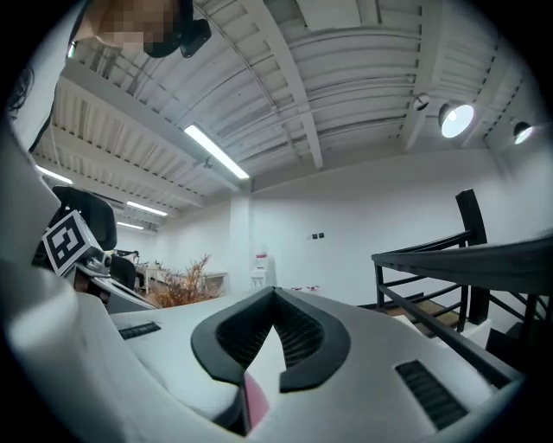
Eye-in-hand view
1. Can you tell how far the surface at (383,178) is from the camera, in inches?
78.6 inches or so.
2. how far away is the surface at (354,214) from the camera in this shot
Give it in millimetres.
It's roughly 2114 millimetres from the lens.
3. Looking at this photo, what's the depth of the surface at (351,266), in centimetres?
194.7 centimetres from the camera.
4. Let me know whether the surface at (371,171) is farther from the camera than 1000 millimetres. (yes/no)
Yes.
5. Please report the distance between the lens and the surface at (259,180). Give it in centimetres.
Around 310.5 centimetres.
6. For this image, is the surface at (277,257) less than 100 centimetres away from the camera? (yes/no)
No.
